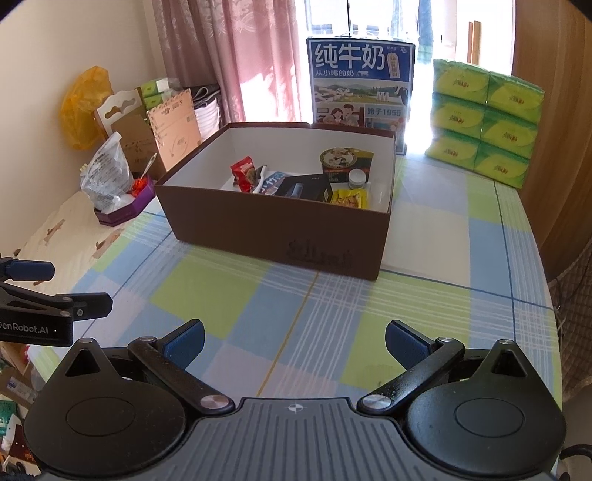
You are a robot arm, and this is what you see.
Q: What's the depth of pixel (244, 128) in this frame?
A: 52cm or so.
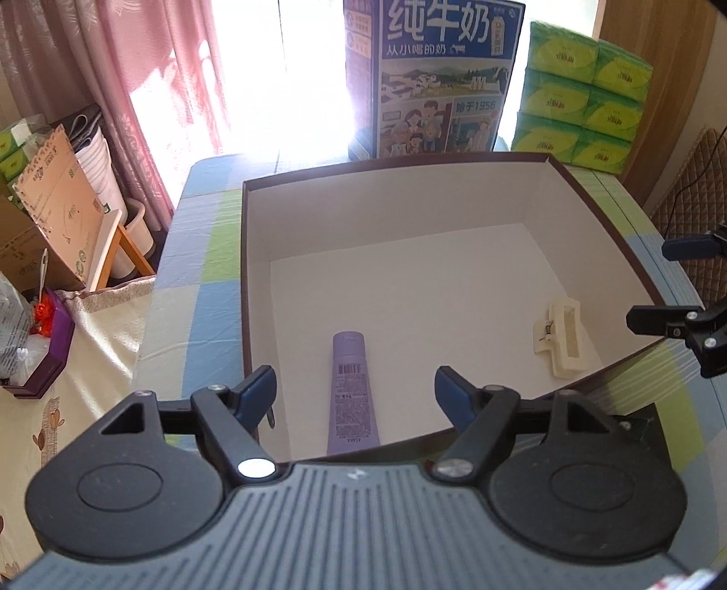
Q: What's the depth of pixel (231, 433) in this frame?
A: 7cm or so.
